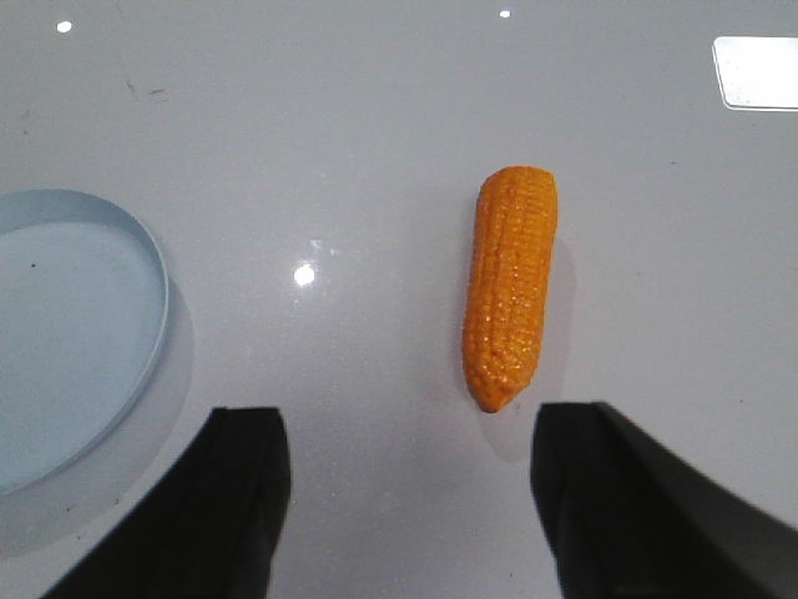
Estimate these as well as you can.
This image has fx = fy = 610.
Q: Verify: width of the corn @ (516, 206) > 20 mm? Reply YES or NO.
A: YES
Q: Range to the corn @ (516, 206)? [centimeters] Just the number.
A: 31.9
